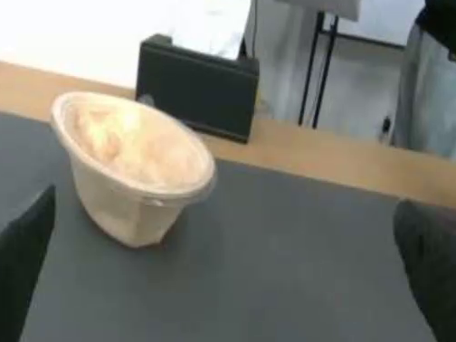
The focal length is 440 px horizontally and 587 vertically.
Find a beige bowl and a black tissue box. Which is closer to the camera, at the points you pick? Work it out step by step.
Beige bowl: at (140, 165), depth ≈ 49.7 cm
Black tissue box: at (206, 90), depth ≈ 72.9 cm
Comparison: 49.7 < 72.9
Closer: beige bowl
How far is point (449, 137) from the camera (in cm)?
131.3
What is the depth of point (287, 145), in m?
0.790
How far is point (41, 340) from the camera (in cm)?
30.7
